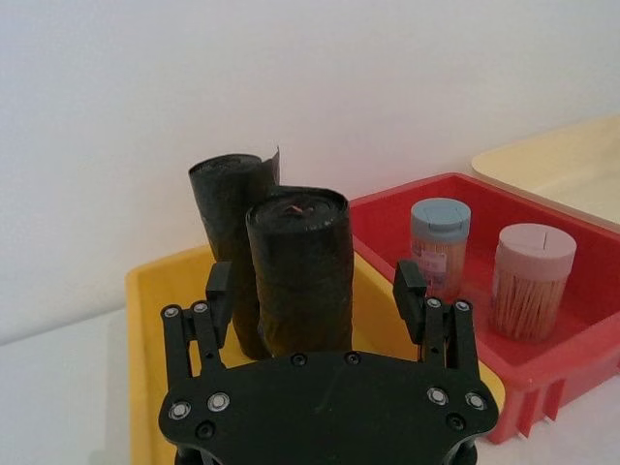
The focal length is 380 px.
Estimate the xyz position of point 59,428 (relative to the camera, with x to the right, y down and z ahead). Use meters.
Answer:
(-0.169, 0.135, 0.253)

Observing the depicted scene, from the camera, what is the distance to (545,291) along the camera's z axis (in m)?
0.270

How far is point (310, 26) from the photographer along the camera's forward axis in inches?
14.65

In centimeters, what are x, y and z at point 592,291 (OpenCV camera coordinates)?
(22.7, 5.2, 30.5)

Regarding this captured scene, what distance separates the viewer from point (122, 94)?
32.4 centimetres

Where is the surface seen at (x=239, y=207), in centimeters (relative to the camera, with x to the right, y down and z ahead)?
(-4.2, -1.1, 22.6)

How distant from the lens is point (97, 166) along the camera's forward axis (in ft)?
1.080

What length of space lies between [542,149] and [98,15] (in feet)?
1.849

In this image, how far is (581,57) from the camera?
1.766 ft

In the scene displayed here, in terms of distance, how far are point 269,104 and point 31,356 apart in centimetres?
30.6

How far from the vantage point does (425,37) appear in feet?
1.419

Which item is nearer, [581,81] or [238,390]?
[238,390]

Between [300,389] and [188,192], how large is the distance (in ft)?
0.951

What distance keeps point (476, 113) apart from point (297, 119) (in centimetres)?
25.7

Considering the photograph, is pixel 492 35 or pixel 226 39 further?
pixel 492 35

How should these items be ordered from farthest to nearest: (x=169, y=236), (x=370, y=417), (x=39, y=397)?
(x=169, y=236)
(x=39, y=397)
(x=370, y=417)

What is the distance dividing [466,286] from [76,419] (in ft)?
1.106

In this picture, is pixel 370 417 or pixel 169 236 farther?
pixel 169 236

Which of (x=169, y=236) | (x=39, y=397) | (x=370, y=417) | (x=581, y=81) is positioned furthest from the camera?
(x=581, y=81)

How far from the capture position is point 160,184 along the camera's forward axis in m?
0.353

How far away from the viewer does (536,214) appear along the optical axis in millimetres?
348

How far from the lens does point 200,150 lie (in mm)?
362

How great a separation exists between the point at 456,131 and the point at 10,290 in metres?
0.511
